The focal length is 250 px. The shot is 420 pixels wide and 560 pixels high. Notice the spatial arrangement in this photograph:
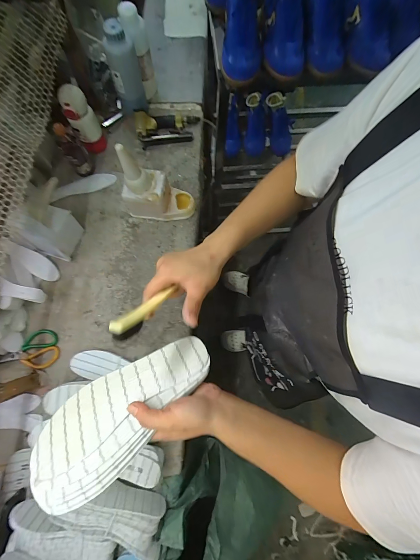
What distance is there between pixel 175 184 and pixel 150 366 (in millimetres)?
682

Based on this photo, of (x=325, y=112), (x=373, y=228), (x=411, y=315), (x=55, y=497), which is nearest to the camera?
(x=411, y=315)

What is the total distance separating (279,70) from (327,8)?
0.458 feet

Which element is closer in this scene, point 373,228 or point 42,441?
point 373,228

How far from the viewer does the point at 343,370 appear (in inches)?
10.70

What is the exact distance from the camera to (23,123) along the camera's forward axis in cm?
55.9

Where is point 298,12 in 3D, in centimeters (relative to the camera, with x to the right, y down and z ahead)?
(19.5, -58.5, 55.8)

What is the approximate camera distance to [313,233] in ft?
1.051

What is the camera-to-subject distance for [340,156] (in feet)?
0.967

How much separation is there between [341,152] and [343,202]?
63 millimetres

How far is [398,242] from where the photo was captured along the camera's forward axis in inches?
8.72

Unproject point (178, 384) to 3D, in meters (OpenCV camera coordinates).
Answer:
(-0.042, 0.139, 0.339)

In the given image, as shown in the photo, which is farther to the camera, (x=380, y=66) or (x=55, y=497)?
(x=380, y=66)

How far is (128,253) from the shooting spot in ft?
2.600

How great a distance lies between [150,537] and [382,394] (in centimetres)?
65.0

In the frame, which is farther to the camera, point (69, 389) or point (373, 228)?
point (69, 389)

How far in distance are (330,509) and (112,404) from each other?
0.294 meters

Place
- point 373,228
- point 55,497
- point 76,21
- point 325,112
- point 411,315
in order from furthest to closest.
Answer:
point 325,112
point 76,21
point 55,497
point 373,228
point 411,315

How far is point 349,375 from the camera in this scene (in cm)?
26.6

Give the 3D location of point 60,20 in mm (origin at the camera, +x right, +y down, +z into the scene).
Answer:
(-363, -628, 618)

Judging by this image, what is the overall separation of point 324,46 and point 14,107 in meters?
0.679

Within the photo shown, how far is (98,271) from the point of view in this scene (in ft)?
2.542

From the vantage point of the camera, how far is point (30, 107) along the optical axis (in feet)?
1.852
